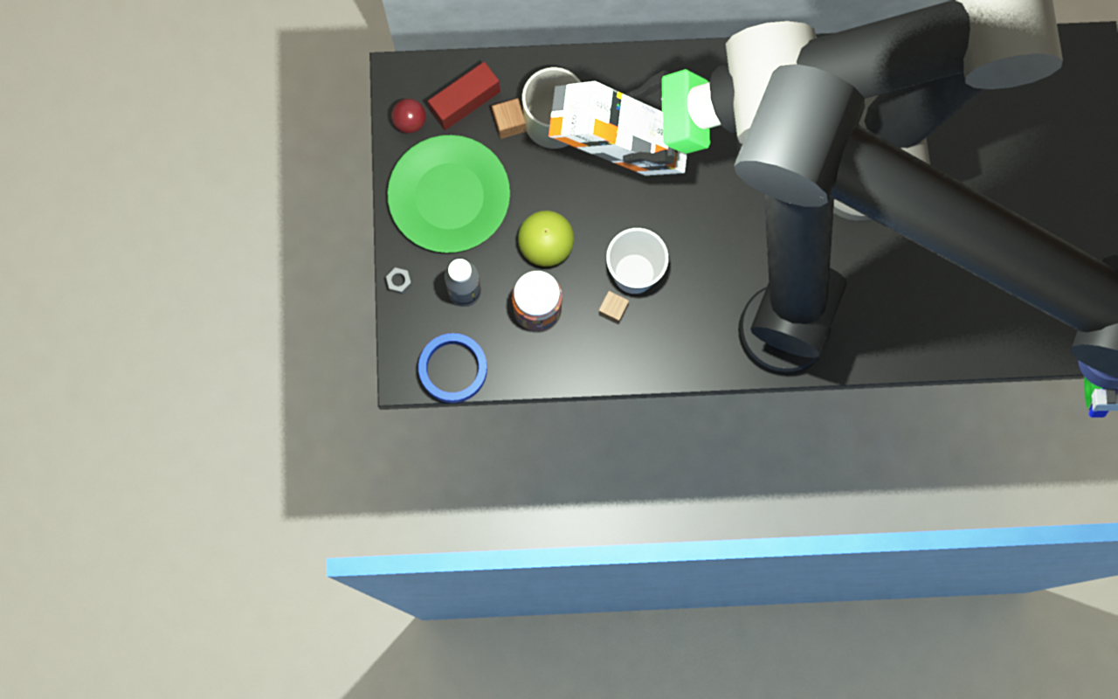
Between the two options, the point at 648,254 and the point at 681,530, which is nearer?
the point at 648,254

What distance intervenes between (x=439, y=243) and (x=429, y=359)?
6.74 inches

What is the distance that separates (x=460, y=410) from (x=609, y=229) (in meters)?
0.877

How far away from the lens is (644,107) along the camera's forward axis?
2.131m

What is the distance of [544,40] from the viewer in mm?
3078

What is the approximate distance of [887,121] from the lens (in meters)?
2.160

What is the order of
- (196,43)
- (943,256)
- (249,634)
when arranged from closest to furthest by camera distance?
(943,256)
(249,634)
(196,43)

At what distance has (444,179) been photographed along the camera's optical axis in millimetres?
2449

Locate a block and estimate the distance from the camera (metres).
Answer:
(613, 307), 2.382 metres

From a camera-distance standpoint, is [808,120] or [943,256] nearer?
[808,120]

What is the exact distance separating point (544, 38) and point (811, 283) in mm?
1199

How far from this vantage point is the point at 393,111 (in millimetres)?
2434

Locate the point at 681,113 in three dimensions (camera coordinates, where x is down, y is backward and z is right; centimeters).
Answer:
(-29.3, -205.5, 15.2)

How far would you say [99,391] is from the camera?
3.228 m

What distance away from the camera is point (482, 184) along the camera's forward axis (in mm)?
2447

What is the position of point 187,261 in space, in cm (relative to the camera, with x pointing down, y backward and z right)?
(-17.3, -327.9, -73.4)

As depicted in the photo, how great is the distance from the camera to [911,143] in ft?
7.179

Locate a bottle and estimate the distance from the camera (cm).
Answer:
[463,283], 231.2 cm

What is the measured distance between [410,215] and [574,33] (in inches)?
30.28
